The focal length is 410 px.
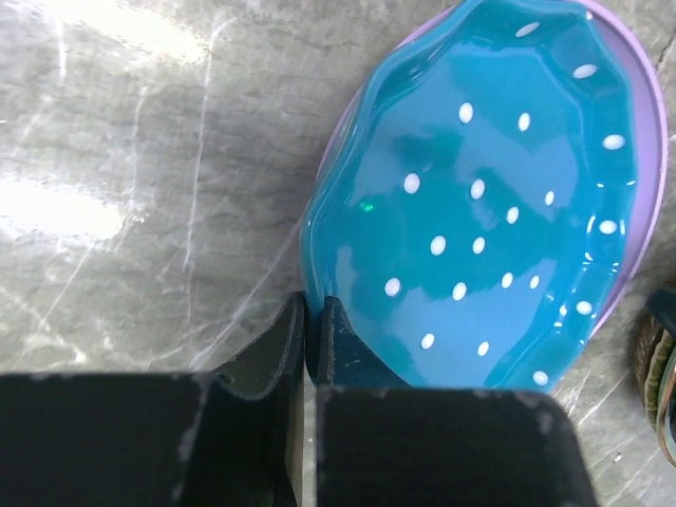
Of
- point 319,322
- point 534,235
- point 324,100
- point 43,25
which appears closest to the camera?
point 319,322

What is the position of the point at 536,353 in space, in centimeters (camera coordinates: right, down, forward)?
(11.3, 5.5, 23.2)

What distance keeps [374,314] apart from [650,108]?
0.543ft

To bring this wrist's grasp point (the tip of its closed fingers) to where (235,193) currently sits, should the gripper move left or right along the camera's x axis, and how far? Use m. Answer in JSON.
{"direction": "left", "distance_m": 0.036}

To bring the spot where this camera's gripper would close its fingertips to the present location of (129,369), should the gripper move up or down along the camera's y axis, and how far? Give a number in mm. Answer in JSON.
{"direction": "down", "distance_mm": 32}

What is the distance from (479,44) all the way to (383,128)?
5.4cm

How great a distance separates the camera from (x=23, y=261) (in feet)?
0.504

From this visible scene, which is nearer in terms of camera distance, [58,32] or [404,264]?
[58,32]

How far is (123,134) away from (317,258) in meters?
0.086

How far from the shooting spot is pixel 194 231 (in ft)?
0.563

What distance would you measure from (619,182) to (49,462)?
0.253m

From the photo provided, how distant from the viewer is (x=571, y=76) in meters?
0.184

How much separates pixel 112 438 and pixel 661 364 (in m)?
0.341

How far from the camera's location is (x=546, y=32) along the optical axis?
0.552 ft

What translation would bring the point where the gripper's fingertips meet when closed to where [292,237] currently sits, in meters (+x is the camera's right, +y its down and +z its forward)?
(-0.014, -0.026, 0.038)

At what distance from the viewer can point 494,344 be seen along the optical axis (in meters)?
0.222

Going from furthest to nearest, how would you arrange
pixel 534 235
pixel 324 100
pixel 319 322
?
pixel 534 235, pixel 324 100, pixel 319 322

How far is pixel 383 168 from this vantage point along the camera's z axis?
16.4cm

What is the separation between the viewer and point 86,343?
0.563 feet

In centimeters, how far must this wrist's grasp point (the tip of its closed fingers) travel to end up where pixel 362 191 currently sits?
4.8

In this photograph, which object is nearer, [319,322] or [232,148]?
[319,322]

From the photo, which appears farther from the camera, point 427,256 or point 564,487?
point 427,256

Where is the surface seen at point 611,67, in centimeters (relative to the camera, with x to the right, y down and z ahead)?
(12.0, -8.2, 17.8)

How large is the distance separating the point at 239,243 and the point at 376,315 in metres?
0.067

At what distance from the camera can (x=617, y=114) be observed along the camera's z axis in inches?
7.60

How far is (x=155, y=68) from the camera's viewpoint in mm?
148

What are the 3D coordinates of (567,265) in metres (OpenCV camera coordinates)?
(0.129, 0.005, 0.230)
